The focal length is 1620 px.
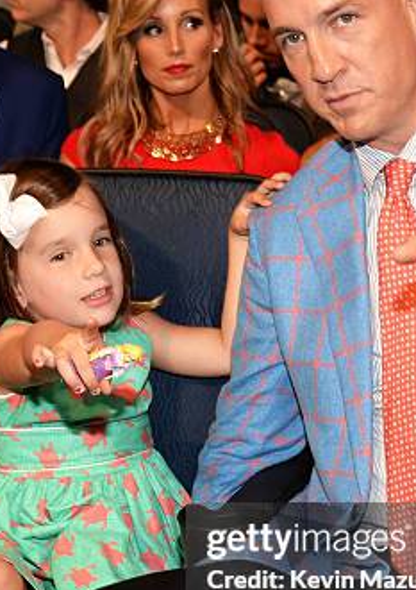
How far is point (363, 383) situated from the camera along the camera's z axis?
2.03 m

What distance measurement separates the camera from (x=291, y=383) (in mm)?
2190

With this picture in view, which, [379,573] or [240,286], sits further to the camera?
[240,286]

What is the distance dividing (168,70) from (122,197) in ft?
3.10

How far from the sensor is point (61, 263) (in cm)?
232

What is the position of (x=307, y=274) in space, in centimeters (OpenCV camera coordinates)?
(13, -3, 212)

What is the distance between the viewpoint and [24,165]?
2400 millimetres

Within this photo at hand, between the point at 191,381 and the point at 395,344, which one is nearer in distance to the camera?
the point at 395,344

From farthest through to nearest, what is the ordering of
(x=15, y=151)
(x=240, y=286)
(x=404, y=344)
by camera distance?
1. (x=15, y=151)
2. (x=240, y=286)
3. (x=404, y=344)

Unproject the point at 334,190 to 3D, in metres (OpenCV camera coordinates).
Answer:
(0.17, -0.14, 2.15)

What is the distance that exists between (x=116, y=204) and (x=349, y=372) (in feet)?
2.16

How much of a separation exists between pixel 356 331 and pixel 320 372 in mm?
76

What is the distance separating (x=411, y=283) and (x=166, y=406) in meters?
0.61

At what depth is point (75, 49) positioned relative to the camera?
498 cm

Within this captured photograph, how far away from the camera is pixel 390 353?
2.01 m

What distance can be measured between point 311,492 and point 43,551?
407mm

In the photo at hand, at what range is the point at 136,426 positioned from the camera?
2391mm

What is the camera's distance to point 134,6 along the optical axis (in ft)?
11.5

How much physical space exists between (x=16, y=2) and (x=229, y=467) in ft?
10.2

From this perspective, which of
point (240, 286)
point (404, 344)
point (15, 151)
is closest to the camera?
point (404, 344)

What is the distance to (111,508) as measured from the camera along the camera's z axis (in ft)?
7.50

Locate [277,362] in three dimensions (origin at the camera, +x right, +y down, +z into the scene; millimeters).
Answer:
(94, 90, 2184)

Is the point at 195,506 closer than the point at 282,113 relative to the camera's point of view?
Yes
